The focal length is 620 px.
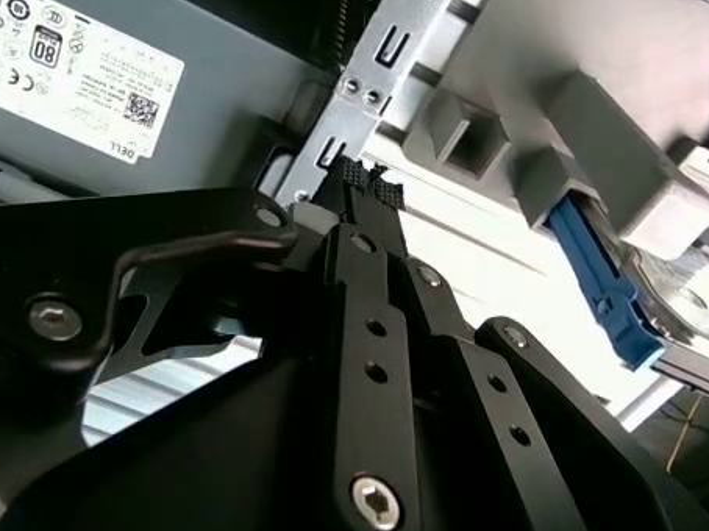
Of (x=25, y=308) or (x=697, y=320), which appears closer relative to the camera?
(x=25, y=308)

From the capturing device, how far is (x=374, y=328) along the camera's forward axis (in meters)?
0.097

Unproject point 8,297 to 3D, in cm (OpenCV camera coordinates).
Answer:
(-4.0, 0.4, 7.0)

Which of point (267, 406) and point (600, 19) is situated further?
point (600, 19)

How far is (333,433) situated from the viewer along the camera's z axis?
0.070 m

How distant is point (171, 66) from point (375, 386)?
0.148 meters

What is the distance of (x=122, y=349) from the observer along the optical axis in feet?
0.296

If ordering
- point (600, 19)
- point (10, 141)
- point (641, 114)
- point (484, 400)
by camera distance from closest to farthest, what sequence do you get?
point (484, 400) < point (10, 141) < point (600, 19) < point (641, 114)

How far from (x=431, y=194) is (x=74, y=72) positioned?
0.245 meters

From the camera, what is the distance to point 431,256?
0.420m

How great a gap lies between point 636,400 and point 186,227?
481mm

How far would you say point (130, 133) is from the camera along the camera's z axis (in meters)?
0.204

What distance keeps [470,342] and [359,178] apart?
6.6 cm

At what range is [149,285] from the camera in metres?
0.092

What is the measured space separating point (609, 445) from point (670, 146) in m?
0.318

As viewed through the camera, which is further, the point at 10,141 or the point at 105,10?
the point at 10,141

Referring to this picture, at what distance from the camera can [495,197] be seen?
38.9 centimetres

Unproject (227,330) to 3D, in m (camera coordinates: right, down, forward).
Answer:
(-0.022, 0.011, 0.107)

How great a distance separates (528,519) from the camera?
7.1 cm

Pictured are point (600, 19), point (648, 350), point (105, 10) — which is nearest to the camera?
point (105, 10)

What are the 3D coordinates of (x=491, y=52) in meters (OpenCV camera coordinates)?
(0.075, -0.117, 0.338)

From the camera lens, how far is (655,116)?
35.5 centimetres
